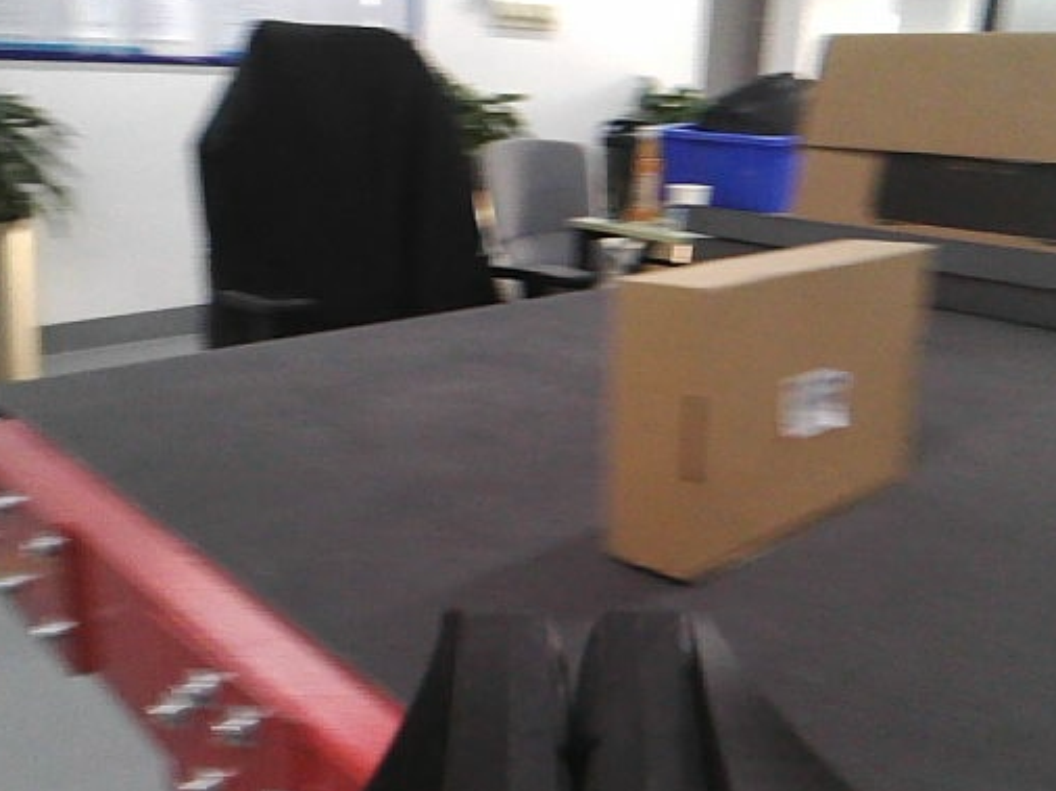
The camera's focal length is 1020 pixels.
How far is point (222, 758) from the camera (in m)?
0.42
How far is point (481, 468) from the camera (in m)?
0.67
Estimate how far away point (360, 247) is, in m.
1.89
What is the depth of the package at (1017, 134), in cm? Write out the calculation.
True size ≈ 22.9 cm
Endpoints: (1017, 34), (1017, 245)
Apparent size = 245 − 34 = 211 px
Distance = focal length × true size ÷ apparent size = 1020 × 22.9 ÷ 211 = 110.7 cm
